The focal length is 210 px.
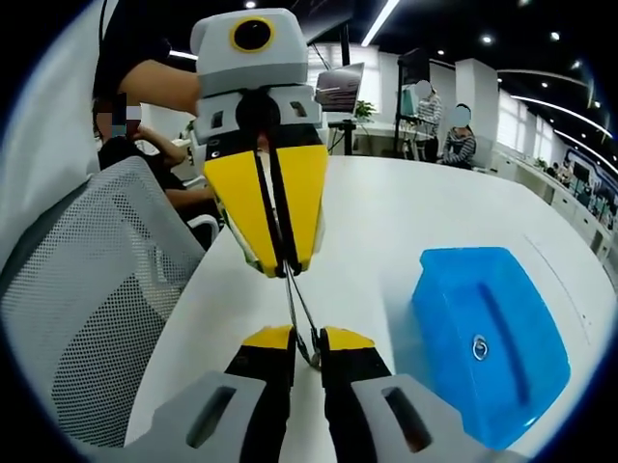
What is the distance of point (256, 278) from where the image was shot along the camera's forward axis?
0.199 m

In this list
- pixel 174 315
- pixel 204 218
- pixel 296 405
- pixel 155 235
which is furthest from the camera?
pixel 204 218

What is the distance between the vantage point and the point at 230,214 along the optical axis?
0.061 metres

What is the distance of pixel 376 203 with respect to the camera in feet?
1.089

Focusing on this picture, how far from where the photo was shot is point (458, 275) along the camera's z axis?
154 millimetres

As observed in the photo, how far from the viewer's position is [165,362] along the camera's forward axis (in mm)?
113

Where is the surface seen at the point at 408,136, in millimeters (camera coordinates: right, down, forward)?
(1010, -1013, 1726)

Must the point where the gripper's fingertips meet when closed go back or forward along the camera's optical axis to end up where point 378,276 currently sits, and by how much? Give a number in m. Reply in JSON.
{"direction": "forward", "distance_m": 0.070}

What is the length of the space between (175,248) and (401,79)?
2032 mm

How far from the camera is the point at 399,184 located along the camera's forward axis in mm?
408

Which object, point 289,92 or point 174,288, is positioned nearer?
point 289,92

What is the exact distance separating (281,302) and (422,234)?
207 mm

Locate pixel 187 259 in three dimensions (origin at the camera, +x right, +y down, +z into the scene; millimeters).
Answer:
(-151, 30, 221)

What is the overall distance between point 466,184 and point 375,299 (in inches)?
20.22

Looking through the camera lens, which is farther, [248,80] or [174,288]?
[174,288]

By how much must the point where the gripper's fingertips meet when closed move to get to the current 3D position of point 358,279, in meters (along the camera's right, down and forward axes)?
(0.044, -0.019, 0.069)

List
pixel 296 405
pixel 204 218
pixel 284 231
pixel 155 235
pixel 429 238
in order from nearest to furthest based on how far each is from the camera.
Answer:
pixel 284 231 → pixel 296 405 → pixel 155 235 → pixel 429 238 → pixel 204 218

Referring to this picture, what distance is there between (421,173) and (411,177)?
0.081 meters

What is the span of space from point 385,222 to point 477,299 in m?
0.168

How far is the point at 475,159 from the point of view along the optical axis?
1482mm

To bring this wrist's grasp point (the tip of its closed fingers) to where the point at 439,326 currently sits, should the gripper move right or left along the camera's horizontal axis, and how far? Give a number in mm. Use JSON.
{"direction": "right", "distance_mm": 87}

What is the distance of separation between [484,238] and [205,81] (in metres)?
0.390

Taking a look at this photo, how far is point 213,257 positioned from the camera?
0.226m

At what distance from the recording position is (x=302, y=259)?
60 millimetres

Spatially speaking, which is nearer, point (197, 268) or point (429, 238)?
point (197, 268)

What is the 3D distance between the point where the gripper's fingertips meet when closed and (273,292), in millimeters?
70

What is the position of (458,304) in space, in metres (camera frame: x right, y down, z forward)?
(0.144, 0.067, 0.152)
